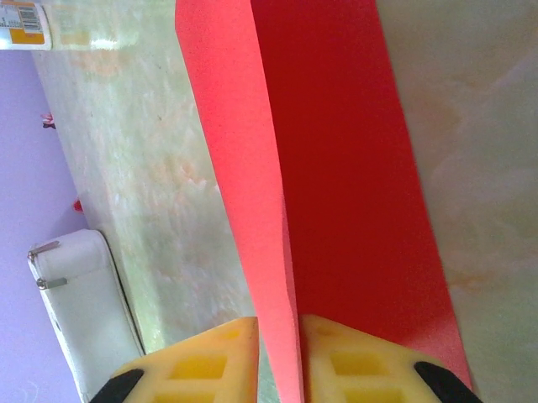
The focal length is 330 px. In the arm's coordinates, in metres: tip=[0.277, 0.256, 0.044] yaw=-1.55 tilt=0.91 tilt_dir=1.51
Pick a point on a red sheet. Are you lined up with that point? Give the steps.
Red sheet: at (308, 122)
Spot straight below the gripper: (328, 300)
Offset right in the image: about -0.014 m
Offset up in the image: about 0.054 m
Image right, in the arm's axes = (cos(yaw), sin(yaw)) = (cos(-1.55), sin(-1.55)) = (0.021, -1.000)
Image up, in the arm's axes = (-sin(yaw), cos(yaw)) = (1.000, 0.021)
Move = offset right * image right + offset up * image up = -0.014 * (0.021, -1.000) + 0.054 * (1.000, 0.021) = (0.054, 0.015) m
Goal = tip + move = (0.277, 0.256) + (0.054, 0.015) = (0.331, 0.271) m
Distance to move = sqrt(0.054^2 + 0.015^2) = 0.056 m
Lined up (within 0.02 m)? 0.056 >= 0.02, so no
